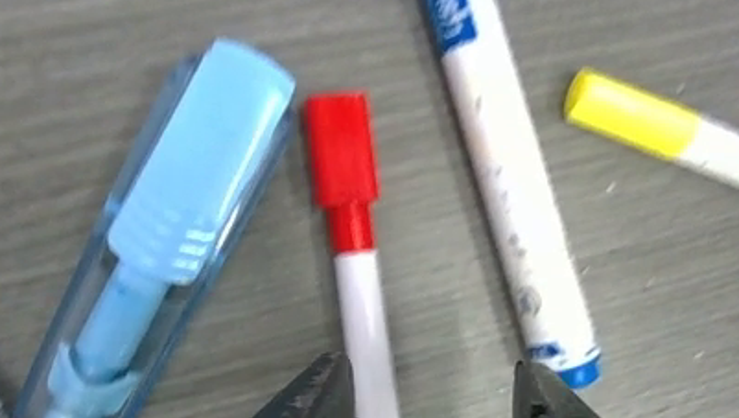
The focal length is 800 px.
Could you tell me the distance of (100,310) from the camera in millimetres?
158

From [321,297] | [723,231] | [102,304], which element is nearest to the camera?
[102,304]

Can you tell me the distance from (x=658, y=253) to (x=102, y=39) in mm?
138

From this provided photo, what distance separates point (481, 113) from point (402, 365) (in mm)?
60

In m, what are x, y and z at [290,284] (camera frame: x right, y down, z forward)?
(-0.017, 0.017, 0.177)

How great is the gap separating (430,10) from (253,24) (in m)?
0.039

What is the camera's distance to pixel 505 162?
0.579ft

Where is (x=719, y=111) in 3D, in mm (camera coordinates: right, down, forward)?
(91, -25, 202)

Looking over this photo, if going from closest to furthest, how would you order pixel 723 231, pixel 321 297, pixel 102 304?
pixel 102 304
pixel 321 297
pixel 723 231

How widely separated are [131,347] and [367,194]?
5.7 centimetres

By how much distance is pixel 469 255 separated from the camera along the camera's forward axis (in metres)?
0.186

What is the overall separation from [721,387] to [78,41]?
17.2 centimetres

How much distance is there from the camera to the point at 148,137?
16.6cm

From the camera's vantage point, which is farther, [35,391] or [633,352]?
[633,352]

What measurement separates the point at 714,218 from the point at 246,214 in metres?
0.118

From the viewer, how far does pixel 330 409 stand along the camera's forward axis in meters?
0.117

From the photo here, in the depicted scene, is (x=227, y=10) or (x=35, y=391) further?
(x=227, y=10)

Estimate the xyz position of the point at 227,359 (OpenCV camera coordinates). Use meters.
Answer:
(-0.030, 0.033, 0.173)

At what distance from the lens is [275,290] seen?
0.579ft

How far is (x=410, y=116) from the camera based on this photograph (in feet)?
0.610

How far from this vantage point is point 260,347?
0.574 feet

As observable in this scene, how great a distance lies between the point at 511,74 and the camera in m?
0.178

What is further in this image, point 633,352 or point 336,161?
point 633,352
